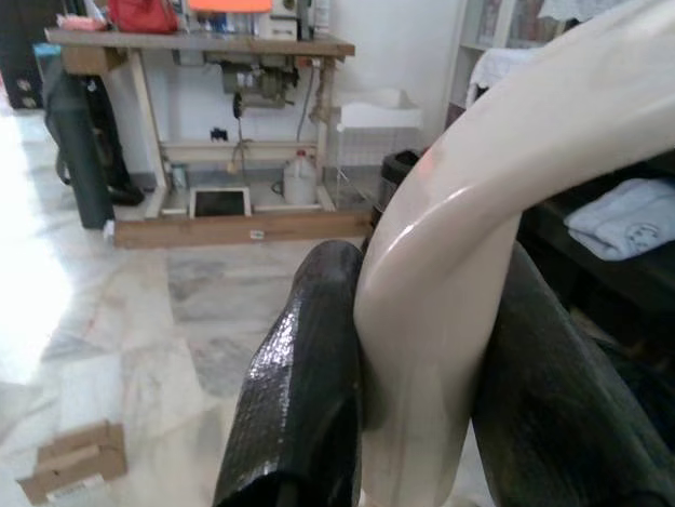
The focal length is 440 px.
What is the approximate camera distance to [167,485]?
86.7cm

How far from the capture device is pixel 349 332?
0.067 m

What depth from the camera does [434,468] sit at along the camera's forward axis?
0.085m

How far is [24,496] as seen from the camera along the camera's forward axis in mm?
836

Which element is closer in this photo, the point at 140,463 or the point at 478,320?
the point at 478,320

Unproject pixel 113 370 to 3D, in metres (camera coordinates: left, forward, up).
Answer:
(0.577, 1.116, -0.300)

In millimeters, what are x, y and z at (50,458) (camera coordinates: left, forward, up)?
(586, 886, -418)

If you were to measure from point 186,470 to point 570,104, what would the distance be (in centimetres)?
101.3

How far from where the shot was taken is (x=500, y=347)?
2.53 inches

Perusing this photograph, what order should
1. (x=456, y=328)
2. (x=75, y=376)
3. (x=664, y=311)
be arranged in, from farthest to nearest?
(x=75, y=376)
(x=664, y=311)
(x=456, y=328)

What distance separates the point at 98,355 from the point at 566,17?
1.667 meters

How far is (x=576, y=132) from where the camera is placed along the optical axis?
66 mm

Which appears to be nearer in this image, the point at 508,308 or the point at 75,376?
the point at 508,308

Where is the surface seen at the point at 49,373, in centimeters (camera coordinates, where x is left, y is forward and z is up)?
(72.9, 109.4, -30.3)

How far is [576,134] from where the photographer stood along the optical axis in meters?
0.066

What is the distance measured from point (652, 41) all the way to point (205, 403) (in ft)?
3.662

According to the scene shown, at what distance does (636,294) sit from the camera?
860 mm

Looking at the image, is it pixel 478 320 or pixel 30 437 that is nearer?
pixel 478 320

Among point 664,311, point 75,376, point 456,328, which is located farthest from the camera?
point 75,376

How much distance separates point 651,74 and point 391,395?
61 millimetres

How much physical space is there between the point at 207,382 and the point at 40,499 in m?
0.387

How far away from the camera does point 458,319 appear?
6.1cm

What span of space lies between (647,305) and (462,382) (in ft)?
3.200
